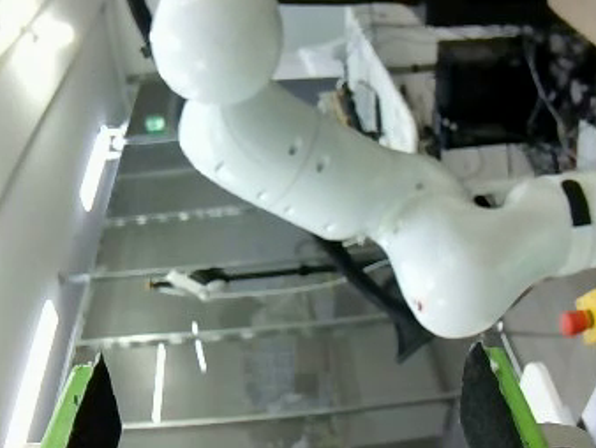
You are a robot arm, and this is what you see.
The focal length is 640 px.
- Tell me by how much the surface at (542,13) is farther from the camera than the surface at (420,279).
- Around 1.09 m, I think.
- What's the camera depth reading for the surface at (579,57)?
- 2.30 m, roughly.
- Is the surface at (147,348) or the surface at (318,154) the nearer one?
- The surface at (318,154) is the nearer one.
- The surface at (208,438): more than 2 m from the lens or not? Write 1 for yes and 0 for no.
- 1
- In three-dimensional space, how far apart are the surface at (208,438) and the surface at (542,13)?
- Just about 2.40 m.
